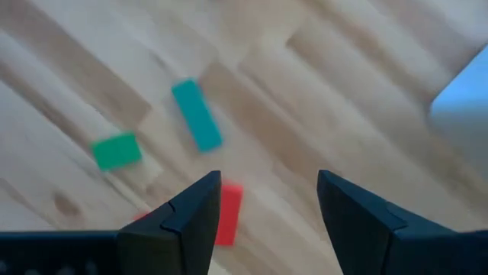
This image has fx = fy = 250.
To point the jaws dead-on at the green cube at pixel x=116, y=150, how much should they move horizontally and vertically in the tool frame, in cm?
left 13.9 cm, then down 3.9 cm
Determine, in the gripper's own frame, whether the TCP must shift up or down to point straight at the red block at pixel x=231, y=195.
down
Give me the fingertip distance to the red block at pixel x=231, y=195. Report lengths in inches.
roughly 6.3 in
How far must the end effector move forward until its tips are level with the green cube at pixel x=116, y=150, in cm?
roughly 12.3 cm
